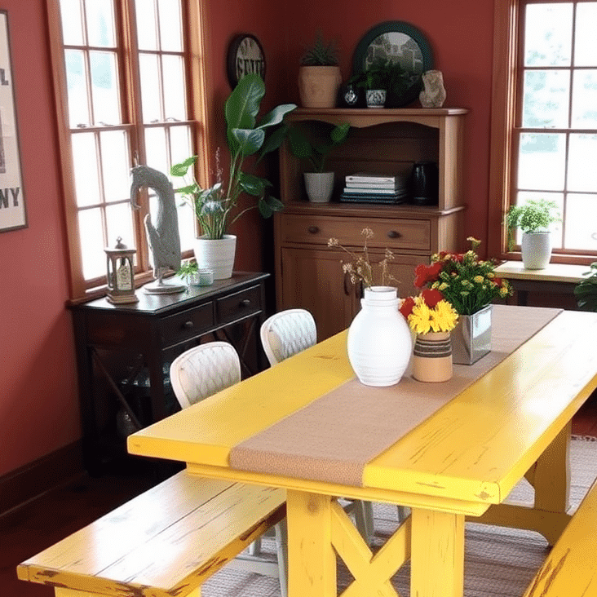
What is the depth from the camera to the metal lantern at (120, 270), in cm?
430.5
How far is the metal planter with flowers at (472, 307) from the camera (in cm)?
309.6
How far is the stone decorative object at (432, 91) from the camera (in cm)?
551.6
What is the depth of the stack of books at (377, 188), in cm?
572.7
